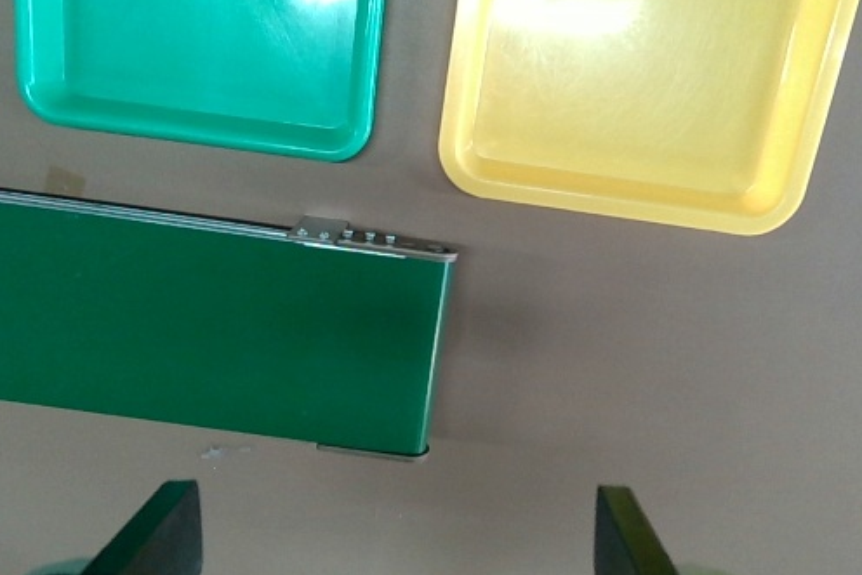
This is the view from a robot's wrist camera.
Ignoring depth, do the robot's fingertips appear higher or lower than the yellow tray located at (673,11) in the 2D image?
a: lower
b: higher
a

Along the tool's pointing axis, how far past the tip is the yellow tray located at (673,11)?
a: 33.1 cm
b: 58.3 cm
a

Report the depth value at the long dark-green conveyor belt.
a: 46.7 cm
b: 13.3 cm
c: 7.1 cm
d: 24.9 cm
a

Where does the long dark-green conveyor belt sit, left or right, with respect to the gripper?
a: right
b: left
b

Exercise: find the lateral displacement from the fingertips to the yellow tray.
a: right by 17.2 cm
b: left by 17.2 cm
a

